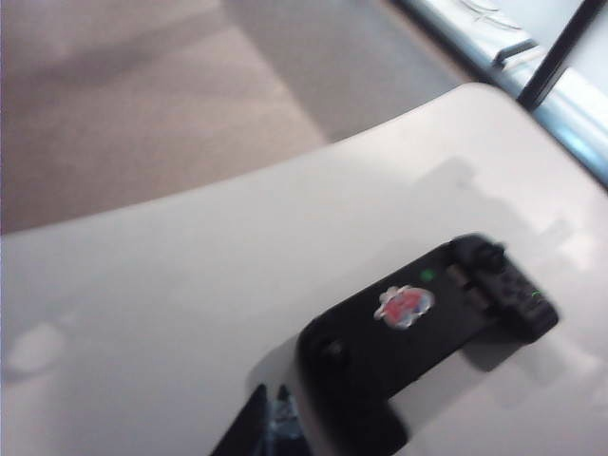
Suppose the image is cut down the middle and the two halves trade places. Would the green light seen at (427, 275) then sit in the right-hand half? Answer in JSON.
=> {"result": "no"}
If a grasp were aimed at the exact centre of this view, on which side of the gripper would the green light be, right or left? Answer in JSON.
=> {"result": "right"}
